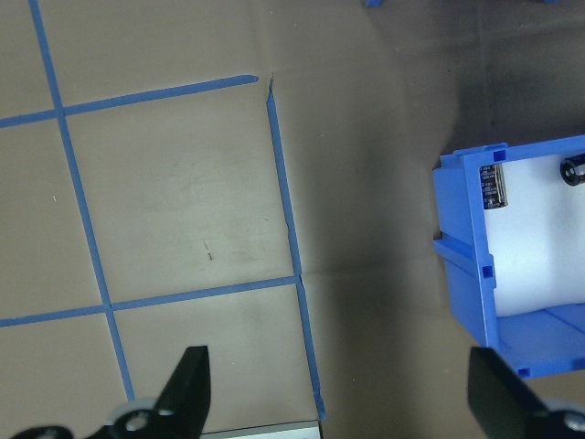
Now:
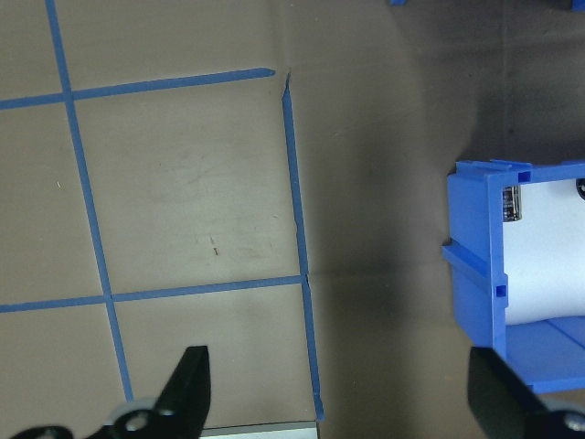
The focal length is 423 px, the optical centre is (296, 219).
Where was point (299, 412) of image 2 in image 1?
[301, 412]
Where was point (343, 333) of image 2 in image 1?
[339, 331]
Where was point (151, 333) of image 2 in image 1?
[151, 340]
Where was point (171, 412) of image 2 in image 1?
on the gripper
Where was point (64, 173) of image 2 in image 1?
[59, 187]
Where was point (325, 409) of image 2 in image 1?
[327, 407]
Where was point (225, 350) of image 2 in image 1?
[224, 354]
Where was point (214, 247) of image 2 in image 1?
[208, 252]
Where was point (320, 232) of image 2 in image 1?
[311, 232]
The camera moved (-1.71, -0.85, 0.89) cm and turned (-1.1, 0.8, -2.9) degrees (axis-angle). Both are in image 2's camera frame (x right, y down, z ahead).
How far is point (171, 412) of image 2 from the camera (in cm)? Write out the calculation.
Same point in image 1: it moves with the camera, so can't triangulate
Depth by eye ≈ 10.6 cm
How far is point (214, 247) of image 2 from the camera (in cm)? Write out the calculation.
Same point in image 1: (208, 252)
Lens distortion: small
Without the rotation = (208, 252) rotated by (1.1, -0.8, 2.9) degrees = (201, 239)
Shift in x = 201 − 214 = -13 px
Pixels from centre = 201 − 296 = -95 px
Depth = (focal length × move right − pixels from centre × move ahead) ÷ shift = (423 × (-1.71) − (-95) × 0.89) ÷ (-13) = (-723.33 − (-84.55)) ÷ (-13) = -638.78 ÷ (-13) = 49.1 cm
